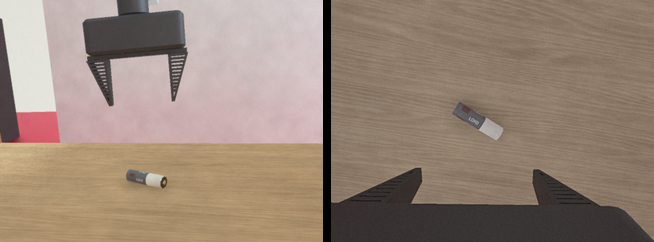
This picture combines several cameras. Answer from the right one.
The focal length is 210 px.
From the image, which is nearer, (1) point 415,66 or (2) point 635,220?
(1) point 415,66

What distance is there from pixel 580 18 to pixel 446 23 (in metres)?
0.156

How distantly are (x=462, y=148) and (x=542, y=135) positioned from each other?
11.0 cm

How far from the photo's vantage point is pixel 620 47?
0.838 feet

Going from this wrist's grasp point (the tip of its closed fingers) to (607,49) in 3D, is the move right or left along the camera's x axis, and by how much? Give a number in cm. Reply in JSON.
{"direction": "right", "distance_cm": 15.2}

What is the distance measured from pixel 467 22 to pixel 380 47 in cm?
10.8

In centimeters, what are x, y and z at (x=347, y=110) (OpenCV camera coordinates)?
(-18.4, -1.3, 26.5)

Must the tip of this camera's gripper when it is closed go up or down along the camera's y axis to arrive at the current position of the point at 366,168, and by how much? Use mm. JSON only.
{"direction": "down", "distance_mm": 24}

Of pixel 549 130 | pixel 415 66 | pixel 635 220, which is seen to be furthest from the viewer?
pixel 635 220

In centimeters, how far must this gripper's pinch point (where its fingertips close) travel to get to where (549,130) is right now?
15.4

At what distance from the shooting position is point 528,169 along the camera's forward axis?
0.962 ft

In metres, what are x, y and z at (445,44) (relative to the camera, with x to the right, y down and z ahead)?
(-0.056, -0.091, 0.249)

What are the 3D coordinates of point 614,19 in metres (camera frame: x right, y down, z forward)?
(0.145, -0.121, 0.247)

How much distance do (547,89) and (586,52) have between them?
6.4cm

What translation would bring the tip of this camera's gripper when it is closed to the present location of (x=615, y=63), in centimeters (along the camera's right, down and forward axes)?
(16.5, -11.2, 10.4)

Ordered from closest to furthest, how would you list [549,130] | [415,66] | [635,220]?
[415,66] → [549,130] → [635,220]

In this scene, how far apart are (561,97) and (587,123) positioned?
5.1 cm

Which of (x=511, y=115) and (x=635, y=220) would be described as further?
(x=635, y=220)

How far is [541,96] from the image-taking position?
0.268 m

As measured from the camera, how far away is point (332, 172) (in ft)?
0.938

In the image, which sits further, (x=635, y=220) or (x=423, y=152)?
(x=635, y=220)

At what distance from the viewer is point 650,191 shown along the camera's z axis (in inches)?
12.11

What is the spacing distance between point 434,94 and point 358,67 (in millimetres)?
95

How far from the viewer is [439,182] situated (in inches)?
11.58

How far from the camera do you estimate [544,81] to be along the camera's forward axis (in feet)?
0.863

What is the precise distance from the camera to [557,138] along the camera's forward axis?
28.3cm

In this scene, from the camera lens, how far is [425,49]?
250 mm
